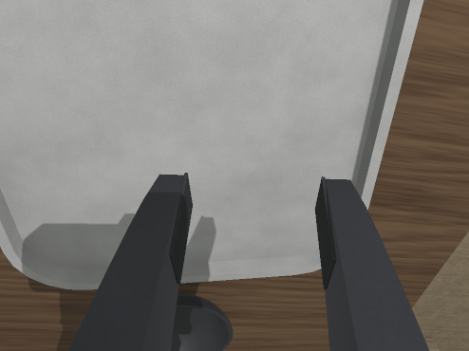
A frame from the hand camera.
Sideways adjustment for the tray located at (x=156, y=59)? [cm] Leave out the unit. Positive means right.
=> -4.9
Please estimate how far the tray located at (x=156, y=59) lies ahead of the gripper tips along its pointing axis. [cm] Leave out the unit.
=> 8.8
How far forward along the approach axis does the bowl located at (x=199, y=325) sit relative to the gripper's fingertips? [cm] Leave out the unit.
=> 4.6
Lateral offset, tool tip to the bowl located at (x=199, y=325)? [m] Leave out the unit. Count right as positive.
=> -0.041
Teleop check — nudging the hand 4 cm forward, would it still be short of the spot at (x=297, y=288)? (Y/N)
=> Y
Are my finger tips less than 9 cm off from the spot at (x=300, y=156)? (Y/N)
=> N
